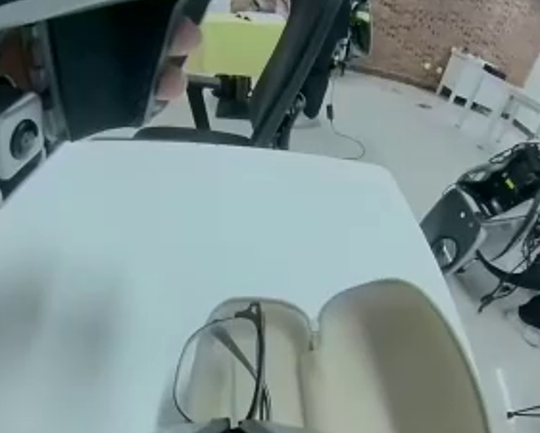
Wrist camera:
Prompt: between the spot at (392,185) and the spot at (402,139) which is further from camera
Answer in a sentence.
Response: That's the spot at (402,139).

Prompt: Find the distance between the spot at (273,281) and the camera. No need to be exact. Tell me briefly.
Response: 0.23 m, roughly.

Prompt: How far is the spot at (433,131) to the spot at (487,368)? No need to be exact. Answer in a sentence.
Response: I get 2.64 m.

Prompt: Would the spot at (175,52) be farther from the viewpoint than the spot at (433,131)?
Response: no

